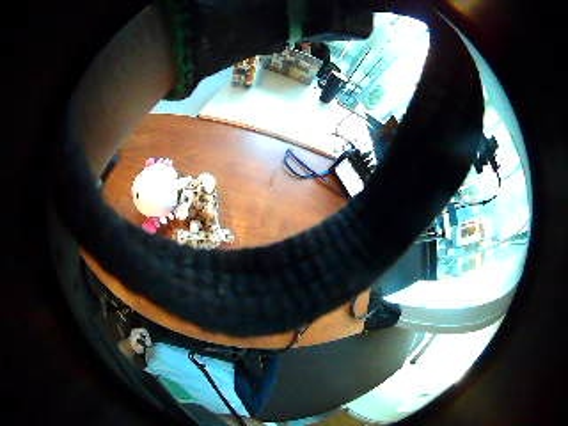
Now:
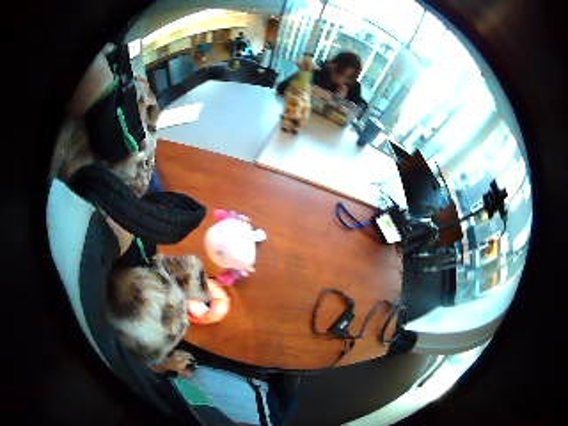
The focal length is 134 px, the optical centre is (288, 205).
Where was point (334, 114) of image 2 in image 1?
[294, 71]
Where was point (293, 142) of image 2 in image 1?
[245, 96]
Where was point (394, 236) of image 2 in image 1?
[357, 186]
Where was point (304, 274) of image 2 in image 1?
[242, 226]
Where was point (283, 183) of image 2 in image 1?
[225, 133]
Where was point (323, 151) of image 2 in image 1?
[277, 103]
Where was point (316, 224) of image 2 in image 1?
[260, 172]
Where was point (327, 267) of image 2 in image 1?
[271, 219]
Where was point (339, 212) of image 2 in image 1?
[290, 160]
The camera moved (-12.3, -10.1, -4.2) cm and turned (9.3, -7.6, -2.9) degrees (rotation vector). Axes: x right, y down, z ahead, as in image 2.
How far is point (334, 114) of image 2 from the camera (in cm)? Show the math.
In image 1: (294, 71)
Lens distortion: too large to triangulate
Estimated depth ≈ 67.8 cm
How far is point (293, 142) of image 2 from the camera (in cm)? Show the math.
In image 1: (245, 96)
Lens distortion: too large to triangulate
Estimated depth ≈ 56.0 cm
